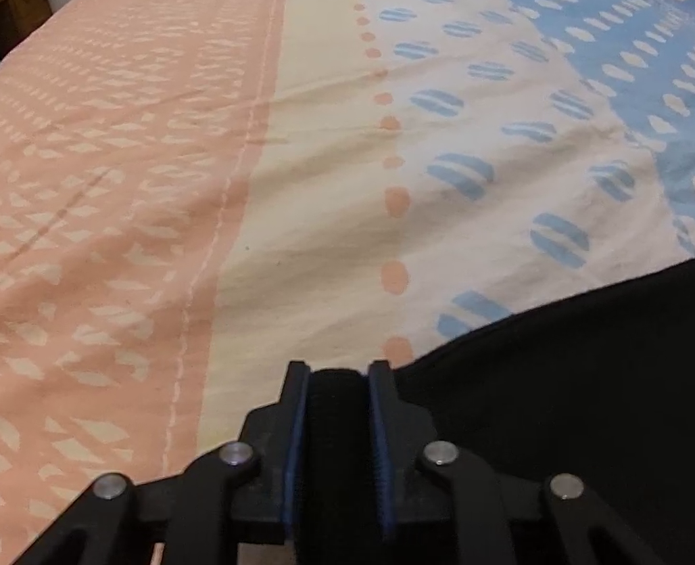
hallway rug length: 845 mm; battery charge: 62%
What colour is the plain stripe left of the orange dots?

Pale yellow

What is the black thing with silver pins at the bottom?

A gripper

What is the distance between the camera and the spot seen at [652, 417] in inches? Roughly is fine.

4 in

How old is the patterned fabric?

I can't tell the fabric's age from the photo.

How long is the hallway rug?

The hallway rug is 845 mm long.

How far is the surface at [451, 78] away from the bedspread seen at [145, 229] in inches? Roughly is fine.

8 in

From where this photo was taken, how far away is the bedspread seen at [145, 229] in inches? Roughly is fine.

6 in

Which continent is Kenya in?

Africa

